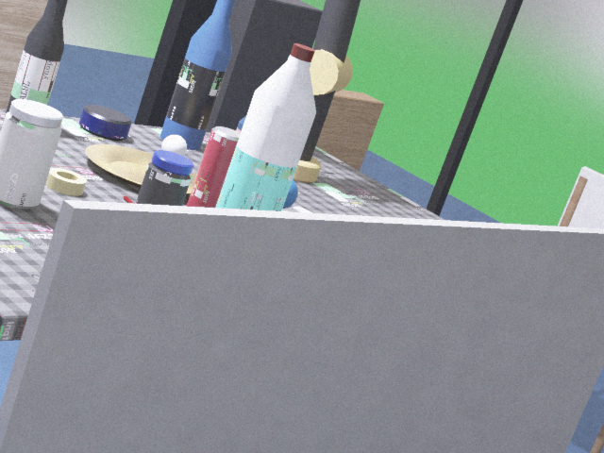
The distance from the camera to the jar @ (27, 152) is 1.7 metres.
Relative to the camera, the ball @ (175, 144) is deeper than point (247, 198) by 0.4 metres.
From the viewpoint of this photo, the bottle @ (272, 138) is 1.7 metres away.
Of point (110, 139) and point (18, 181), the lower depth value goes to point (18, 181).
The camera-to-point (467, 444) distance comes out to 2.0 metres.
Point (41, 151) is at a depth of 1.7 metres.
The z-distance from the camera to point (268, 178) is 1.7 metres.
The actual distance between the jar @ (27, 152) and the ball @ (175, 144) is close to 0.5 metres.
